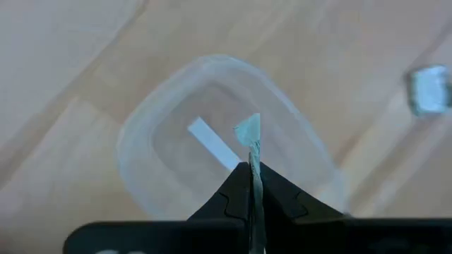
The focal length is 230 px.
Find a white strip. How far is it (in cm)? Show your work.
Pixel: (211, 141)
Opposite edges: (207, 150), (220, 137)
Size in pixels = √((220 − 207)² + (150 − 137)²) = 18 px
Physical size ≈ 1.2 cm
Depth = focal length × physical size / size in pixels = 230 × 1.2 / 18 = 15.3 cm
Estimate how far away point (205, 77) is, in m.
0.146
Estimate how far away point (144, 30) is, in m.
0.129
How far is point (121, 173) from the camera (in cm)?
14.6
